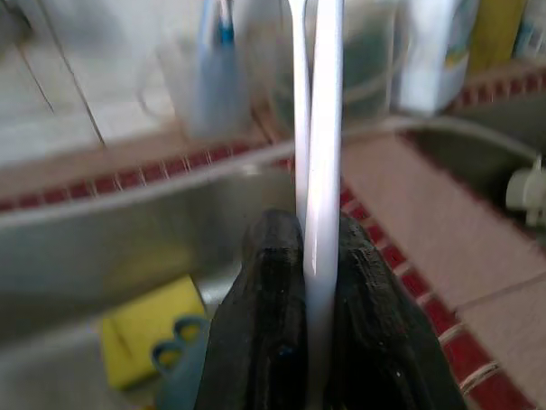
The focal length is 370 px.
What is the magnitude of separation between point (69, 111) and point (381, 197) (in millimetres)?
280

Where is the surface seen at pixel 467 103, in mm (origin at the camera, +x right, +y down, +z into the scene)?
(186, -98, 345)

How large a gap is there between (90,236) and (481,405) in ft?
0.937

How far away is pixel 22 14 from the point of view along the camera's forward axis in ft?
0.898

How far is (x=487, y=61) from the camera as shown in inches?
15.07

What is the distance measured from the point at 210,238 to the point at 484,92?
302 millimetres

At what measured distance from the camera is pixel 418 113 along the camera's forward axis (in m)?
0.321

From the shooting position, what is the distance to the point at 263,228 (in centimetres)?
7.9

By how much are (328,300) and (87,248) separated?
11.55 inches

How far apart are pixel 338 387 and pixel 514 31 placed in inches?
17.66

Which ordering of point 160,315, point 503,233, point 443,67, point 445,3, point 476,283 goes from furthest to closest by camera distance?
point 160,315, point 443,67, point 445,3, point 503,233, point 476,283

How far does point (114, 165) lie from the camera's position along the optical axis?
1.035ft

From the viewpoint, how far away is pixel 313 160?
69 mm

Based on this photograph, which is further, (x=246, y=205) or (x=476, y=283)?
(x=246, y=205)

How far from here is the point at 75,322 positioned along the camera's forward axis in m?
0.343

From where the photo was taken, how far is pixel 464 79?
0.370m

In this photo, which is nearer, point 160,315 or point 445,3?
point 445,3

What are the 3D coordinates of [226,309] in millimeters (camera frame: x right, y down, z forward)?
(-8, 18, 64)

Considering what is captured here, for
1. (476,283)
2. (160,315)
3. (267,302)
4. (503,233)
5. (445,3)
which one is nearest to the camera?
(267,302)

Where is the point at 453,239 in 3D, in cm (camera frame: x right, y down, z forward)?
(10.3, 2.0, 20.7)

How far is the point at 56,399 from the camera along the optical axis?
0.316m

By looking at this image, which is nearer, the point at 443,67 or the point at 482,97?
the point at 443,67
